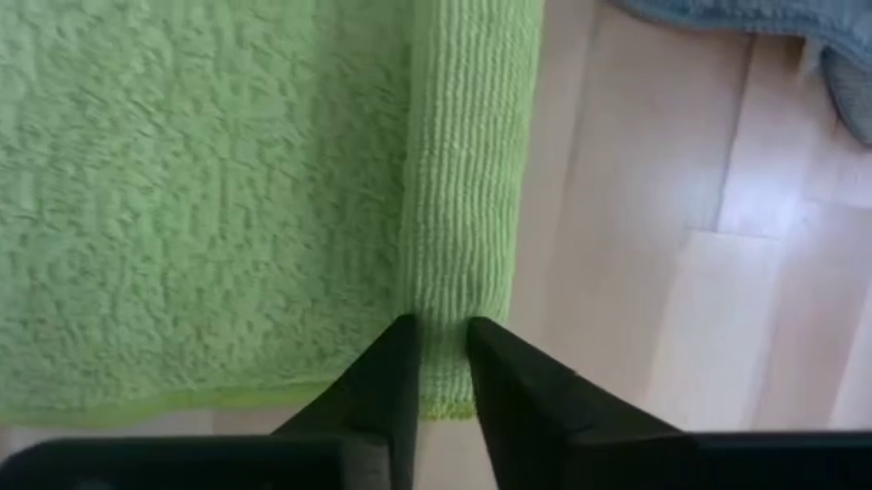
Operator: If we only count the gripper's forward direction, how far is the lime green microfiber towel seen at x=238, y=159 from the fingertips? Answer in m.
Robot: 0.015
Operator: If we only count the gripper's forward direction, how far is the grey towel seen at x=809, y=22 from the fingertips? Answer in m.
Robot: 0.034
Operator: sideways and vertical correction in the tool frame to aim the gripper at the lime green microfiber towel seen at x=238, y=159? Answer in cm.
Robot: left: 5.2; up: 3.9
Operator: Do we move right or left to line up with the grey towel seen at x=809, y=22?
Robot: right
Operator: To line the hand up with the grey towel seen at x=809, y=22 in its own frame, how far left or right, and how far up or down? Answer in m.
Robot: right: 0.089; up: 0.071
